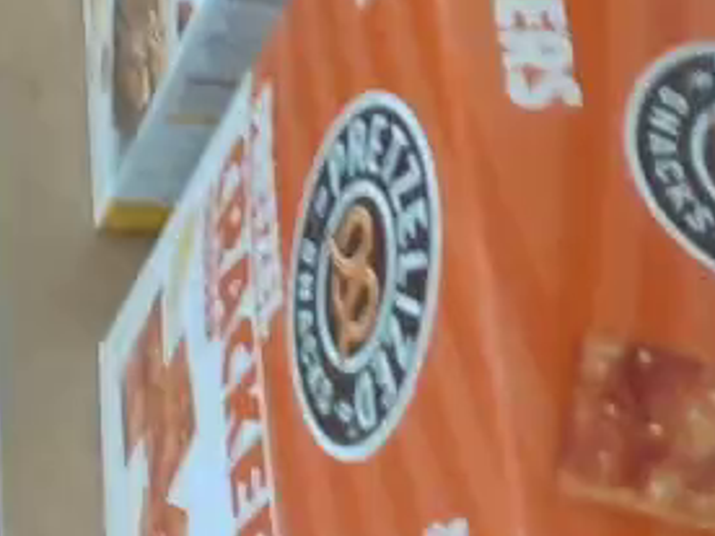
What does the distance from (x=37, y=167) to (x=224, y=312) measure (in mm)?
150

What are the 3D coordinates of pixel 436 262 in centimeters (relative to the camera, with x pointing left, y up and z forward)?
(-1.1, 0.1, 21.3)

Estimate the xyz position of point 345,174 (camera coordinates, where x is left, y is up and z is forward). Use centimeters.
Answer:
(0.2, 1.5, 24.6)

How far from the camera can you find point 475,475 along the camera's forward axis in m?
0.20

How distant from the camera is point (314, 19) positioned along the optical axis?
26.8 cm

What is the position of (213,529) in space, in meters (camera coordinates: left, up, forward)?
(0.027, -0.050, 0.293)

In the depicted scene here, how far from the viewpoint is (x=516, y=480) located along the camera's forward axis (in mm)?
189

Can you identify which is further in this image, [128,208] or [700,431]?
[128,208]

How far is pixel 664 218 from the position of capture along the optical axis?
0.21 metres

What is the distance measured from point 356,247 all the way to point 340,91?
0.096 ft

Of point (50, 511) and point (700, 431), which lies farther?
point (50, 511)

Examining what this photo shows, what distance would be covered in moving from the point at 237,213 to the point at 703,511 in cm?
13.1

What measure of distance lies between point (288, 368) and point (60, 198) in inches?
7.21

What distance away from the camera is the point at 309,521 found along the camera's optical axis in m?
0.25

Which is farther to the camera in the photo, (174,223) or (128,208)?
(128,208)

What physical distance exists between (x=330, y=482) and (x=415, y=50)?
0.07 m

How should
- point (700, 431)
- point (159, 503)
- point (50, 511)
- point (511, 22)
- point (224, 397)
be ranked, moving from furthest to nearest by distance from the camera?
point (50, 511) > point (159, 503) > point (224, 397) > point (511, 22) > point (700, 431)

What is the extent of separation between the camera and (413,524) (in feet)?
0.69

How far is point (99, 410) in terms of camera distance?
0.40 meters

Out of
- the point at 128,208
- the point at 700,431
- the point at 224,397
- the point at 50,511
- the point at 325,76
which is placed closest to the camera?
the point at 700,431

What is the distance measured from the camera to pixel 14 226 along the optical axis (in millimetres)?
418

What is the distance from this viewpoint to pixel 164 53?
0.37 metres

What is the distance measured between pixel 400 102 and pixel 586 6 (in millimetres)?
29
